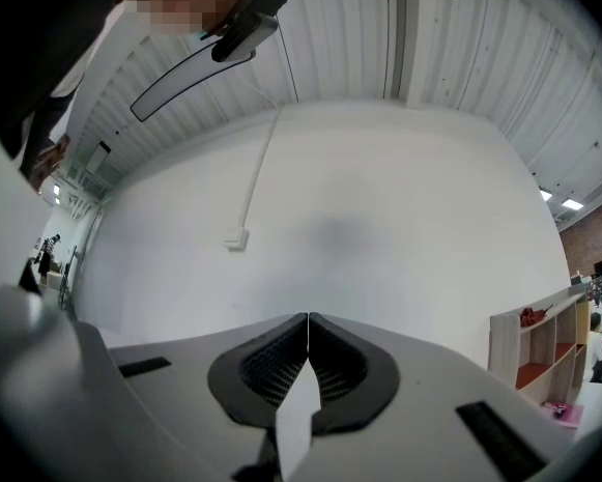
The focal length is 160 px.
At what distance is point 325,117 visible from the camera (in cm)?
86.3

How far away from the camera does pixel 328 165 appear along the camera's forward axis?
68.6 cm

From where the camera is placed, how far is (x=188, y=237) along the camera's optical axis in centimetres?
73.6

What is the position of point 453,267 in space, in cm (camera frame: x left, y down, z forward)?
(-53.1, 9.5, 40.6)

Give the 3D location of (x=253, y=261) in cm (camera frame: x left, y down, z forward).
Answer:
(18.4, 8.0, 59.1)

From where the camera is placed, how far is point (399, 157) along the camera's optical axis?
0.623 metres

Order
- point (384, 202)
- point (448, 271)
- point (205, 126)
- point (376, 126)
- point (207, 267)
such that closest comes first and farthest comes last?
1. point (448, 271)
2. point (384, 202)
3. point (207, 267)
4. point (376, 126)
5. point (205, 126)

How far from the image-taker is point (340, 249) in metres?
0.530

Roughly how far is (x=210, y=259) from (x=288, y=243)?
36.6cm

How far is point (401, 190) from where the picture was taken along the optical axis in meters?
0.559

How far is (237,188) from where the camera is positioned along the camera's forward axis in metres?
0.771

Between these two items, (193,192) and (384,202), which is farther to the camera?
(193,192)

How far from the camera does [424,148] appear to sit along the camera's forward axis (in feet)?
2.011

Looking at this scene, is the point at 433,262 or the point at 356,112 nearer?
the point at 433,262

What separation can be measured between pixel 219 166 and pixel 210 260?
2.094ft

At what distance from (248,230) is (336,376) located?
642 millimetres

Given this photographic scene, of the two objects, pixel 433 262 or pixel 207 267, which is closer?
pixel 433 262

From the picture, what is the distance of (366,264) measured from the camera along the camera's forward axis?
0.490 m

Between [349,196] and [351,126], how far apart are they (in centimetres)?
52.9

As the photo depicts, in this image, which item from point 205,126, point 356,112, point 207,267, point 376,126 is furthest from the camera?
point 205,126

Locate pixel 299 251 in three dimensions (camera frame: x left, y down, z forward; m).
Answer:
(0.004, 0.037, 0.562)

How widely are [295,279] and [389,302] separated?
0.315 meters

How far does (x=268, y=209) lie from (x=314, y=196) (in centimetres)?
20.3
